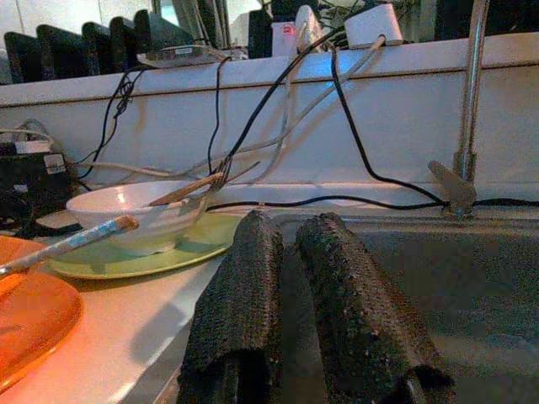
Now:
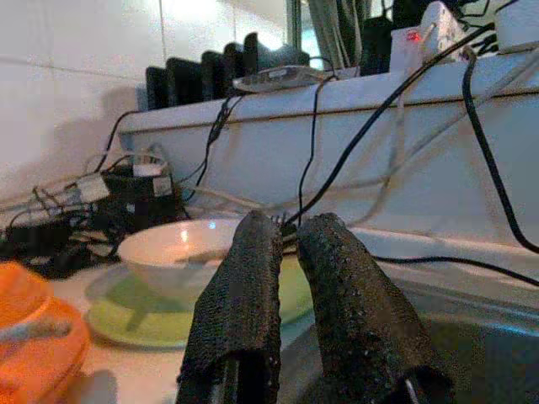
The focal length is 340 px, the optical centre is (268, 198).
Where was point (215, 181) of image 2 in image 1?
[115, 154]
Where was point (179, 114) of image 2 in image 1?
[66, 88]
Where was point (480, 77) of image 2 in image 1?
[342, 64]
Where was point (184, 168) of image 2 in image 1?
[72, 144]
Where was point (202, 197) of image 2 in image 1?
[103, 171]
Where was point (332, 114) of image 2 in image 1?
[231, 89]
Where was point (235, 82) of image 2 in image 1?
[138, 57]
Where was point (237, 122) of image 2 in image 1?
[140, 95]
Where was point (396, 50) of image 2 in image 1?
[277, 39]
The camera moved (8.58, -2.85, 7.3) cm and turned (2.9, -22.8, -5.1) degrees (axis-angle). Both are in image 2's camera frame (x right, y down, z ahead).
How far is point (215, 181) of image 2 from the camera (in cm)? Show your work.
Same point in image 1: (115, 154)
Lens distortion: small
With the camera's turn undone = (115, 154) rotated by (-2.9, 22.8, 5.1) degrees = (263, 168)
Parallax in x = 263 - 215 = 48 px
Pixels from centre = 263 - 268 = -5 px
Depth = (focal length * move right - pixels from centre * move ahead) / parallax = (340 * 8.58 - (-5) * 7.3) / 48 = (2917.2 - (-36.5)) / 48 = 2953.7 / 48 = 61.5 cm
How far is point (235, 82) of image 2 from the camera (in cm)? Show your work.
Same point in image 1: (138, 57)
Lens distortion: small
With the camera's turn undone = (138, 57) rotated by (-2.9, 22.8, 5.1) degrees = (291, 80)
Parallax in x = 291 - 235 = 56 px
Pixels from centre = 291 - 268 = 23 px
Depth = (focal length * move right - pixels from centre * move ahead) / parallax = (340 * 8.58 - 23 * 7.3) / 56 = (2917.2 - 167.9) / 56 = 2749.3 / 56 = 49.1 cm
